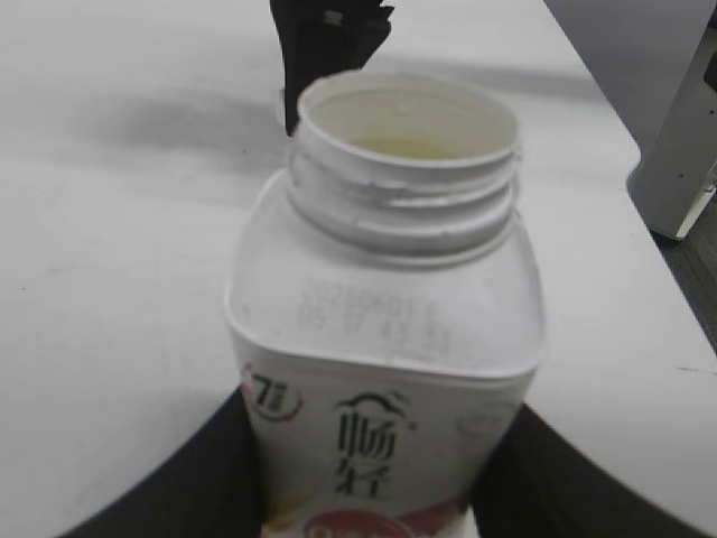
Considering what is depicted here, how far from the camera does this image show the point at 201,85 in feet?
1.173

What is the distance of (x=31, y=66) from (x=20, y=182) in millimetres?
142

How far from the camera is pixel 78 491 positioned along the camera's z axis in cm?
15.0

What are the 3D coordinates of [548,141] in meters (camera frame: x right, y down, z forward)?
(0.115, -0.066, 0.335)

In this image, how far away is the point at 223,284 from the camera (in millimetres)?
218

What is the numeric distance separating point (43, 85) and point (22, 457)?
0.856 feet

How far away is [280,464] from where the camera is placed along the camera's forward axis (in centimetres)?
9.3

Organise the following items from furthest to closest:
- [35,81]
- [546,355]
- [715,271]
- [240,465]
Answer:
[715,271] → [35,81] → [546,355] → [240,465]

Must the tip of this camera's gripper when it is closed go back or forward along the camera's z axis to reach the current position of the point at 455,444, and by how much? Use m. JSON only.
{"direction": "back", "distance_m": 0.032}

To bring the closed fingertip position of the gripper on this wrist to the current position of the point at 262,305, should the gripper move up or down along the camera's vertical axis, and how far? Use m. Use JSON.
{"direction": "up", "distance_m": 0.027}

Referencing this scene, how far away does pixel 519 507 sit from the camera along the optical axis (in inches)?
3.34

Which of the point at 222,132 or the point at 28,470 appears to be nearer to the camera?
the point at 28,470

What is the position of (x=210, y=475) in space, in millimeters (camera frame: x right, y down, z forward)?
(-21, 33, 80)

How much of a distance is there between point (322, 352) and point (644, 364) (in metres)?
0.169

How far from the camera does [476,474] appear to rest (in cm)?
9.7

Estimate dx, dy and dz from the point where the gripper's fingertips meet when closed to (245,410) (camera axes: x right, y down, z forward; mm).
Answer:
(-23, -7, -21)

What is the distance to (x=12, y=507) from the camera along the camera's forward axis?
0.477 ft

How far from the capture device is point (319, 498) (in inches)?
3.74

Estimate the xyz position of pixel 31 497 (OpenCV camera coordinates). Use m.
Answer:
(-0.087, 0.066, 0.148)

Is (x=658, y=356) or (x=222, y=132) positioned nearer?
(x=658, y=356)

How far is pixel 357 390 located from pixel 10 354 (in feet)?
0.508

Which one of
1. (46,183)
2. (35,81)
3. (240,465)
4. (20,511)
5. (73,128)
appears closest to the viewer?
(240,465)

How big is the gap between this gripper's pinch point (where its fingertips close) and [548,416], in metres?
0.087

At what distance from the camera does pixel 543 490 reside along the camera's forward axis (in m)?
0.076

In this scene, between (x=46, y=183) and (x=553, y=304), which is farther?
(x=46, y=183)

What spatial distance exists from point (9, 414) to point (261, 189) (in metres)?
0.142

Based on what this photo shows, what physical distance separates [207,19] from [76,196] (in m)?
0.259
